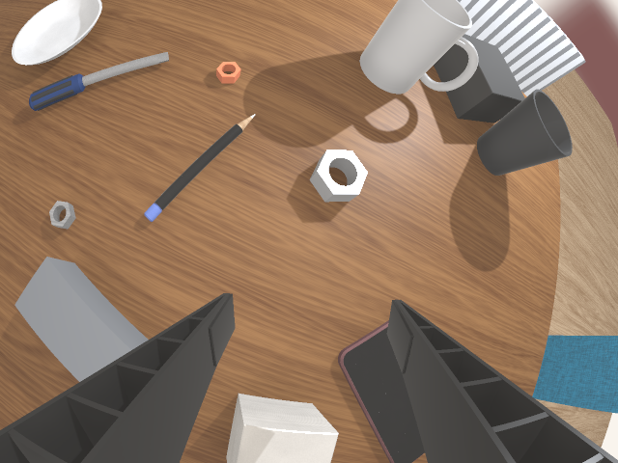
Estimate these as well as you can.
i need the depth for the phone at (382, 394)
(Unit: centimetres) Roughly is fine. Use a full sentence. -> The camera is separated from the phone at (382, 394) by 22 centimetres.
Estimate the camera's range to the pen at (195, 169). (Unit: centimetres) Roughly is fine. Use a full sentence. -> In camera coordinates, the pen at (195, 169) has a depth of 21 centimetres.
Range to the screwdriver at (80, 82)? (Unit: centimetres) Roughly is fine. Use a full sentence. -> Measured from the camera, the screwdriver at (80, 82) is 19 centimetres away.
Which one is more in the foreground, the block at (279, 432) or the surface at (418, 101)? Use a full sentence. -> When the block at (279, 432) and the surface at (418, 101) are compared by distance to the camera, the closer is the block at (279, 432).
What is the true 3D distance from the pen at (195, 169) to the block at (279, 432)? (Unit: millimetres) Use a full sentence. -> The direct distance between the pen at (195, 169) and the block at (279, 432) works out to 190 millimetres.
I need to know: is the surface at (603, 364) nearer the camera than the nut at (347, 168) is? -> nope
